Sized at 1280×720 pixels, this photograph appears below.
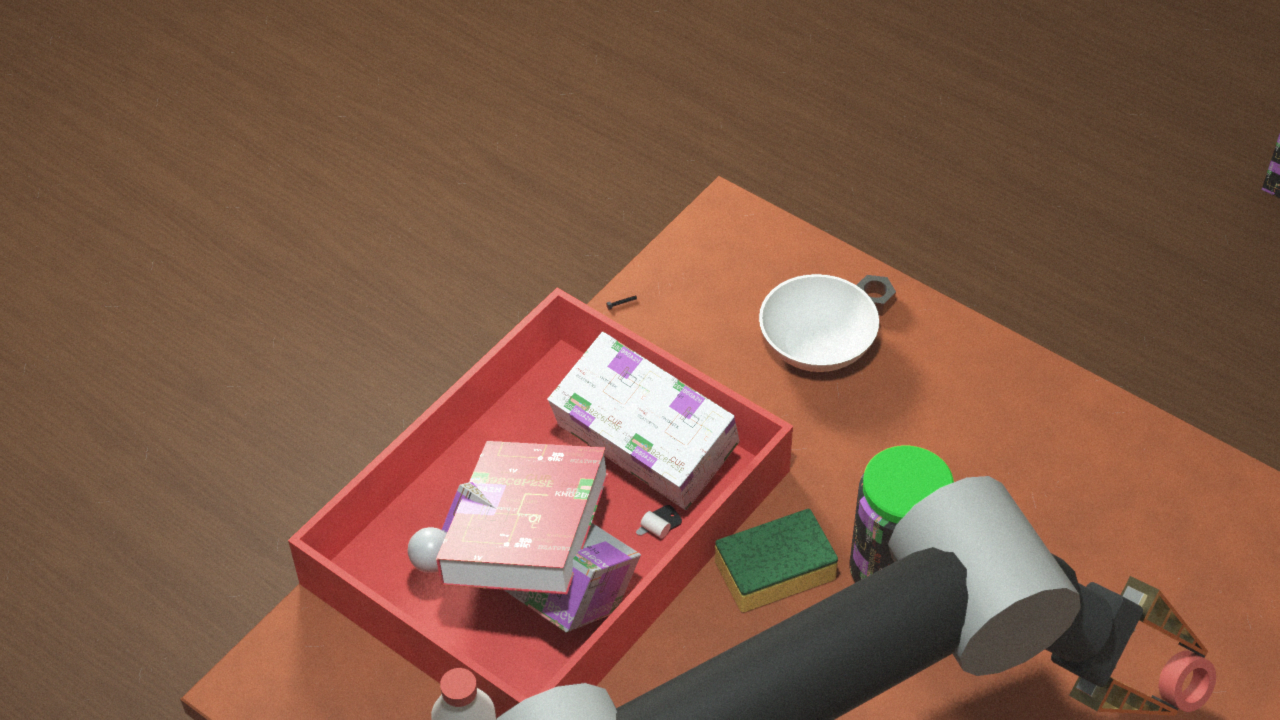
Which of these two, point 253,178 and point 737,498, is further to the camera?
point 253,178

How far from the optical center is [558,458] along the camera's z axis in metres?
1.93

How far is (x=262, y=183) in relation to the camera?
3174 millimetres

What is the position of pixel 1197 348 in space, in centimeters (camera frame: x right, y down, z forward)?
(81.3, -1.7, 293.6)

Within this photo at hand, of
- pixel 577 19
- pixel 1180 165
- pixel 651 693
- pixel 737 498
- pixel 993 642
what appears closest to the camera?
pixel 651 693

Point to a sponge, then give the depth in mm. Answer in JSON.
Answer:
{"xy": [776, 560], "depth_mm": 1923}

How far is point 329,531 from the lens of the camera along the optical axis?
6.361 ft

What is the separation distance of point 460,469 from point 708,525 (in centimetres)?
27.9

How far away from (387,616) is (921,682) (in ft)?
1.64

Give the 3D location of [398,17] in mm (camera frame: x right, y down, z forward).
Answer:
(-411, -582, 3422)

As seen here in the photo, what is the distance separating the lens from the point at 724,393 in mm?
2005

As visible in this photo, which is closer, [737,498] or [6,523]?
[737,498]

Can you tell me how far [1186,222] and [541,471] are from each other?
1.54 m

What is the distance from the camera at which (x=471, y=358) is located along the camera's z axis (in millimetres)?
2941

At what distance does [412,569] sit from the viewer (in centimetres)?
196.1

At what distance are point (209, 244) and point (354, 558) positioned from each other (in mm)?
1242

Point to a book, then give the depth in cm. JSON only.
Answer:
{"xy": [524, 518], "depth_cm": 186.0}

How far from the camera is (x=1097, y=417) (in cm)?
207.4

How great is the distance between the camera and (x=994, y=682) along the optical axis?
187.7 cm
